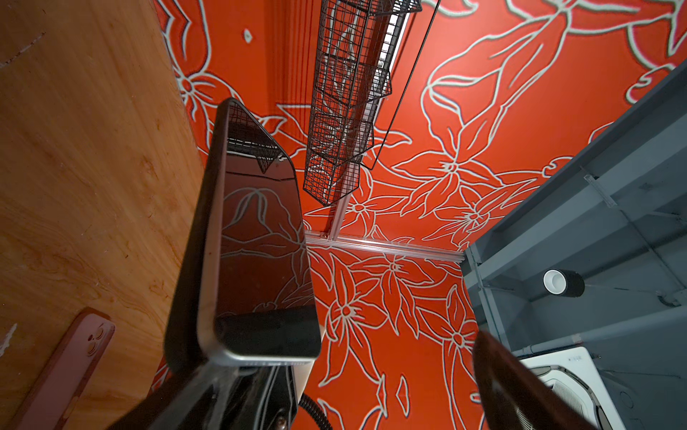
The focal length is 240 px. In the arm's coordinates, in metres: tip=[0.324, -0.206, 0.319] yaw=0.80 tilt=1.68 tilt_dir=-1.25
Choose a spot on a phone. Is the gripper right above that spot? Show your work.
Phone: pixel (258, 327)
Where the gripper would land: (185, 342)
Gap right in the image ~ -0.009 m (as if seen from straight overhead; perspective puts the point's pixel right of the landing spot)
Gap up in the image ~ -0.008 m (as if seen from straight overhead; perspective puts the point's pixel above the landing spot)
Image right, in the arm's axes = (cos(yaw), sin(yaw)) = (cos(0.80), sin(0.80)) = (0.697, 0.717)
Image up, in the arm's axes = (-sin(yaw), cos(yaw)) = (-0.717, 0.697)
Move = gap right * image right + gap up * image up = -0.009 * (0.697, 0.717) + (-0.008) * (-0.717, 0.697) = (-0.001, -0.012) m
Target = tip + move = (0.324, -0.206) + (-0.001, -0.012) = (0.323, -0.218) m
Distance to move = sqrt((-0.001)**2 + (-0.012)**2) = 0.012 m
Lined up (within 0.02 m)? 0.012 < 0.02, so yes
